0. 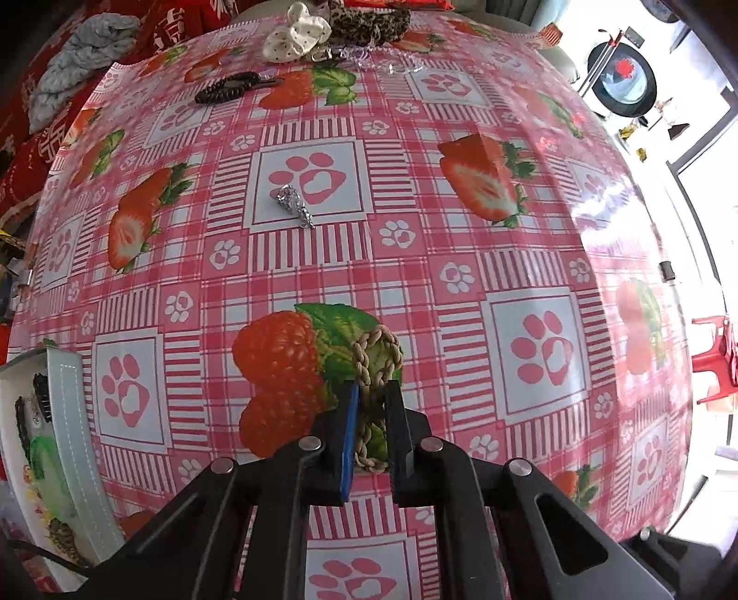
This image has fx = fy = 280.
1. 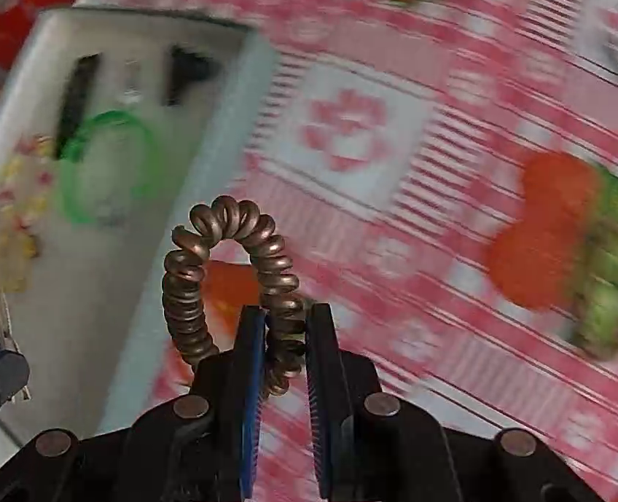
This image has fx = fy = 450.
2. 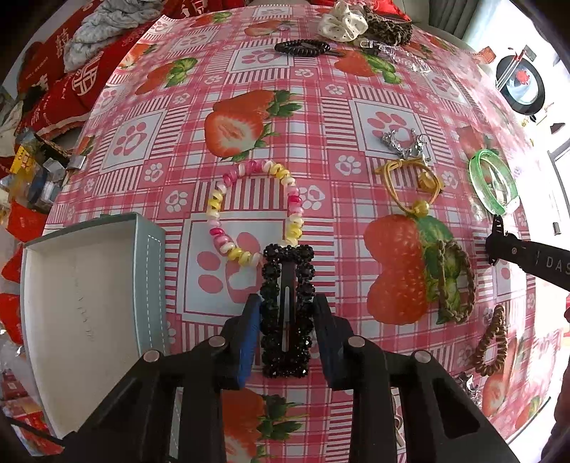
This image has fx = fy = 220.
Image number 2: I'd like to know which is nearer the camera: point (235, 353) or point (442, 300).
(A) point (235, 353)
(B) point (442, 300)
A
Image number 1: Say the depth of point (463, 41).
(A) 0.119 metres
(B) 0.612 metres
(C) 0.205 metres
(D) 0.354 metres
C
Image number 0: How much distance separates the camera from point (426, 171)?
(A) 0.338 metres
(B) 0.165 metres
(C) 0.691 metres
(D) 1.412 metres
B
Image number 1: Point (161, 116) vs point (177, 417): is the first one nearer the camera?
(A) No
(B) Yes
A
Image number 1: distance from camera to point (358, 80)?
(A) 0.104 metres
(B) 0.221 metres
B
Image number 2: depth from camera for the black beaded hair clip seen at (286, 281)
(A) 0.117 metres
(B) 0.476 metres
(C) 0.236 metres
A
